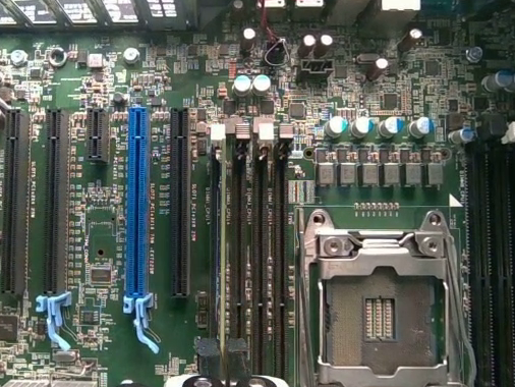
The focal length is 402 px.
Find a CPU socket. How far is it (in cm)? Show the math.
Location: (382, 305)
Edges: (309, 318), (450, 318)
Size in pixels = 450 − 309 = 141 px
Physical size ≈ 6.7 cm
Distance = focal length × physical size / size in pixels = 402 × 6.7 / 141 = 19.1 cm
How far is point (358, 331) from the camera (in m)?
0.191
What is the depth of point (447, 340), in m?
0.189
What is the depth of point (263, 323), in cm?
19.2
